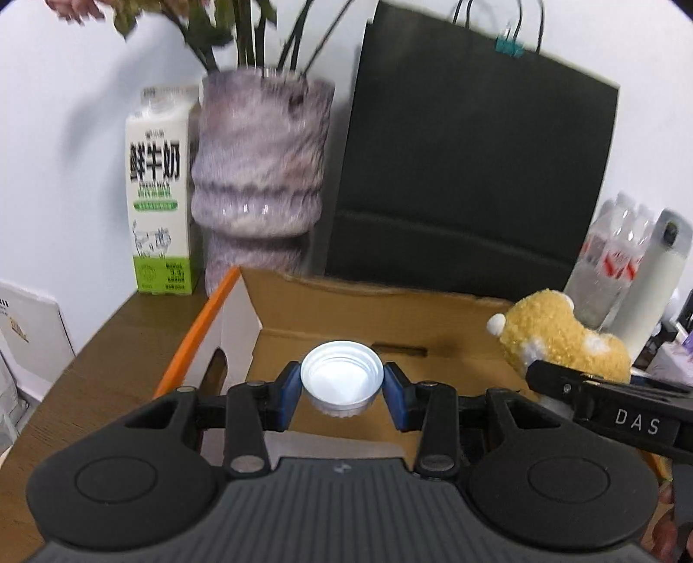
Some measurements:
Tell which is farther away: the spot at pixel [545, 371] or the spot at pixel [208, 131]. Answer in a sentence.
Comparing the spot at pixel [545, 371] with the spot at pixel [208, 131], the object at greater depth is the spot at pixel [208, 131].

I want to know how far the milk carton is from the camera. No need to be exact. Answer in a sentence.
Looking through the camera, the milk carton is about 11 inches away.

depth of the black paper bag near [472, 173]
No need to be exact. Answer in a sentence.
In this image, the depth of the black paper bag near [472, 173] is roughly 10 inches.

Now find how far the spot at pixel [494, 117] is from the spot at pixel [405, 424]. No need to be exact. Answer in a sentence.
Measured point to point, the spot at pixel [405, 424] and the spot at pixel [494, 117] are 10 inches apart.

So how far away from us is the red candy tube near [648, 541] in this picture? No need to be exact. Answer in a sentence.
I don't see the red candy tube anywhere in the frame.

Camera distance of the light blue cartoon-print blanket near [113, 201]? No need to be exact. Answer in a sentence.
I don't see the light blue cartoon-print blanket anywhere in the frame.

